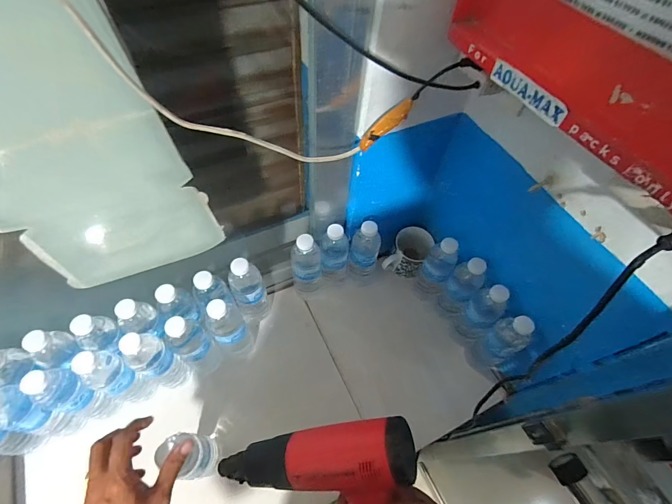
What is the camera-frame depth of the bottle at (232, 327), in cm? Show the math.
Edges: (212, 299), (244, 355)
Real size across the line of sight ≈ 12.1 cm
Size in the image = √((244 - 212)² + (355 - 299)²) = 64 px
Focal length ≈ 340 px
Distance = focal length × real size / size in the image = 340 × 12.1 / 64 = 64.3 cm
